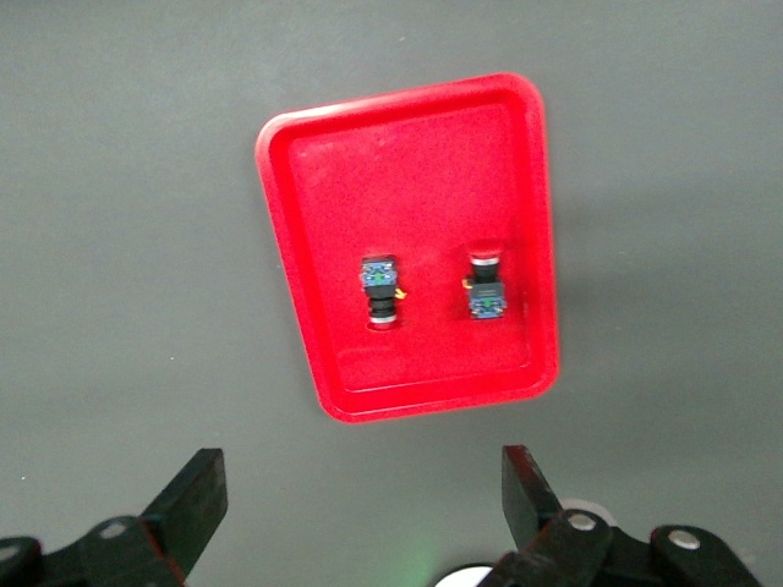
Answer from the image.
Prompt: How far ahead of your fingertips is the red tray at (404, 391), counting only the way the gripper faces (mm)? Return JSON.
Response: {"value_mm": 382}

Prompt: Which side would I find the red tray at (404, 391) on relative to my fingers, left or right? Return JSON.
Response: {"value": "right"}

